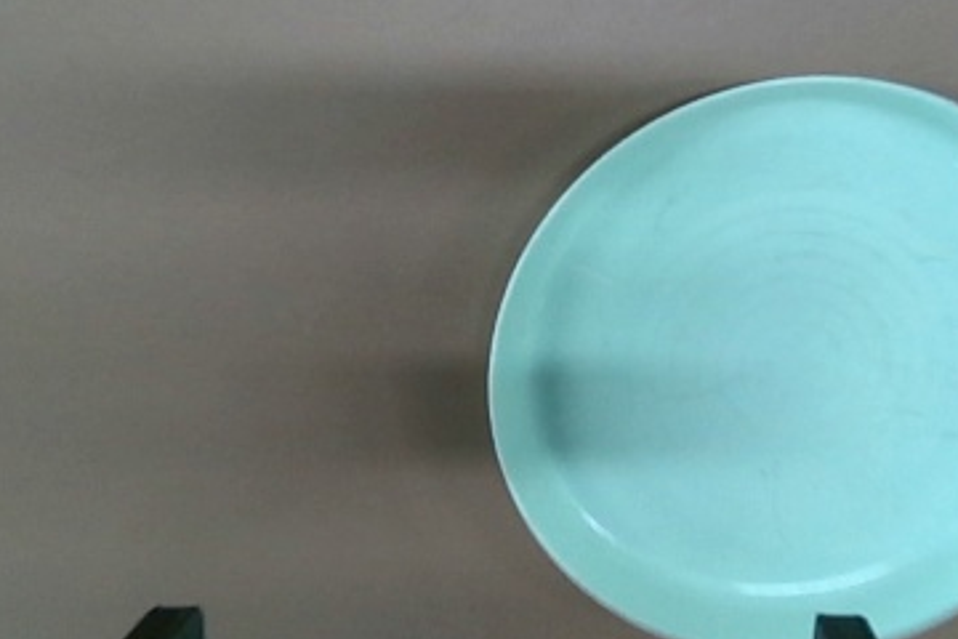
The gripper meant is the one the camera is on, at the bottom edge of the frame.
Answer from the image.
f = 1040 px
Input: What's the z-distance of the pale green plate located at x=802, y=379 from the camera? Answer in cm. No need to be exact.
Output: 32
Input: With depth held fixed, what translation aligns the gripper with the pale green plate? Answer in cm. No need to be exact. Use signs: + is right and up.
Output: 8, 1
